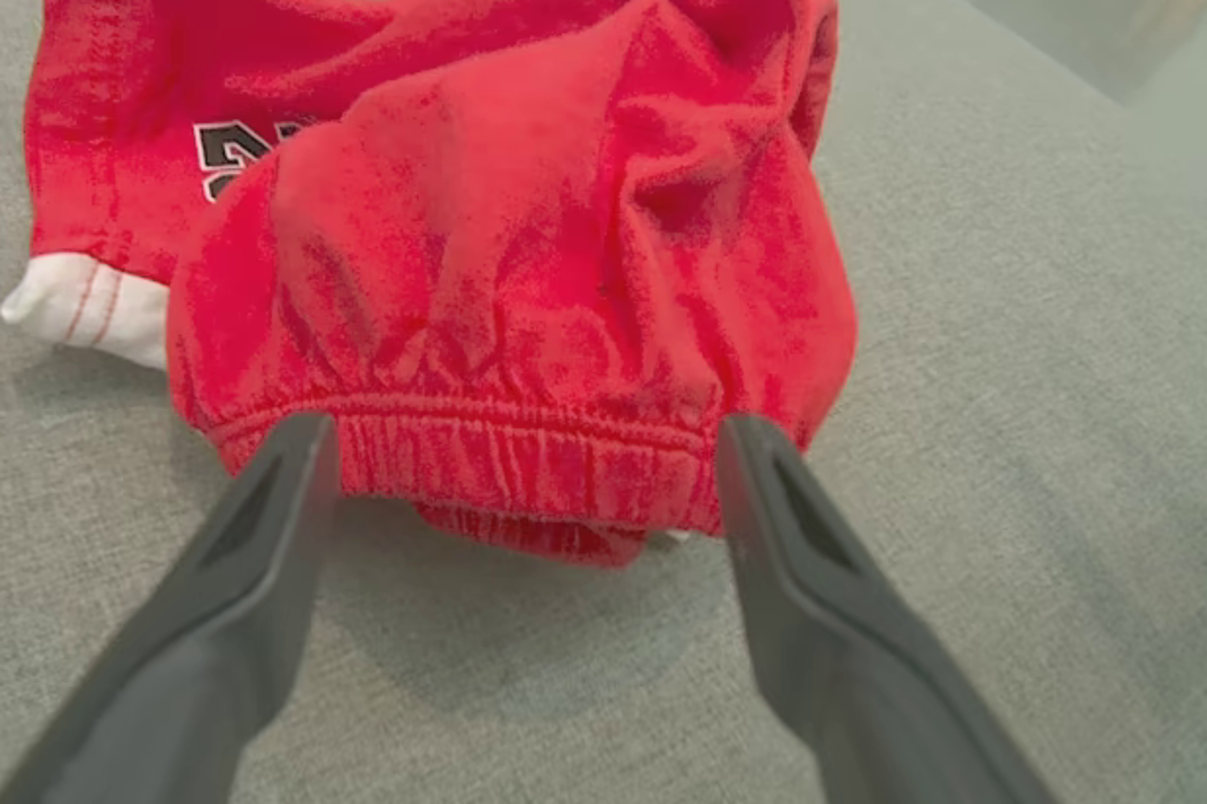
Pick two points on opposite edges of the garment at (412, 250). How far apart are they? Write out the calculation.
Real size ~ 15.3 cm
Edge pixels: (34, 260), (834, 240)
Size in the image = sqrt((834 - 34)**2 + (260 - 240)**2) = 800 px
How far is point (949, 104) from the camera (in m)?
0.444
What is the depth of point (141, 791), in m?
0.065
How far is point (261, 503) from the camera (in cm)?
9.1
